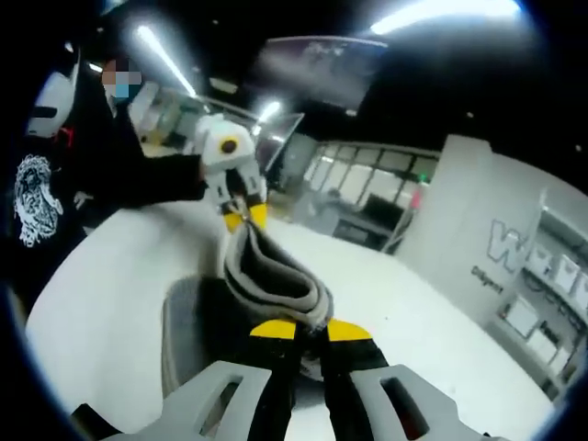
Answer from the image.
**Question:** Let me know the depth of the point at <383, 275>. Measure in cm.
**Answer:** 65.0 cm

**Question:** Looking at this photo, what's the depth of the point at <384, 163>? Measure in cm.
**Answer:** 406.7 cm

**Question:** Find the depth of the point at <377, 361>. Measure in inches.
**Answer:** 2.5 in

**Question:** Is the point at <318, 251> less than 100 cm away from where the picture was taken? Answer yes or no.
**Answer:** yes

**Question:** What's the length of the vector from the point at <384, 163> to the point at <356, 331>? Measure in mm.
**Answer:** 4625 mm

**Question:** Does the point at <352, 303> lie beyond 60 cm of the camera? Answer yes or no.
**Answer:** no

